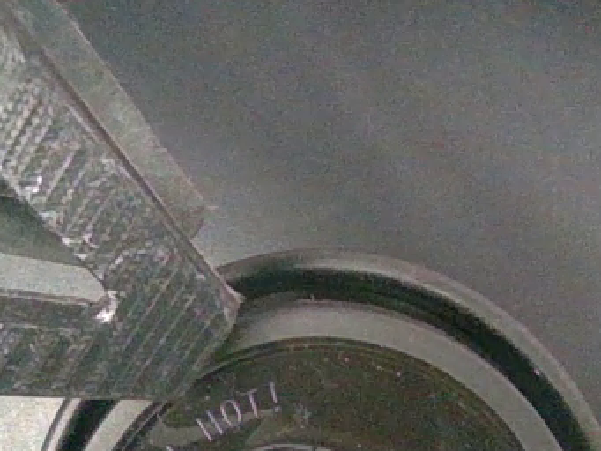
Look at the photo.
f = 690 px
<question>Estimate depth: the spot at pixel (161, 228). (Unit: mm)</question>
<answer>74</answer>
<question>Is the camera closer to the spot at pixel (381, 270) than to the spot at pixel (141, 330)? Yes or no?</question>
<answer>No</answer>
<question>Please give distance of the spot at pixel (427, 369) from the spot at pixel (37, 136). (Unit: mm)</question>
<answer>58</answer>
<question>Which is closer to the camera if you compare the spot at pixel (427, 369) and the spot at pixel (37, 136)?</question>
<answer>spot at pixel (37, 136)</answer>
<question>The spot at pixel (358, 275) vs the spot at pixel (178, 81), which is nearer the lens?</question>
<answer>spot at pixel (358, 275)</answer>
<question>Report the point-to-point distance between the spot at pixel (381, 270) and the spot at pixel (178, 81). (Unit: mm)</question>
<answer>152</answer>
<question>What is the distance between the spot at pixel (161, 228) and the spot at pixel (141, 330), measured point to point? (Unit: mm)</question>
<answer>12</answer>
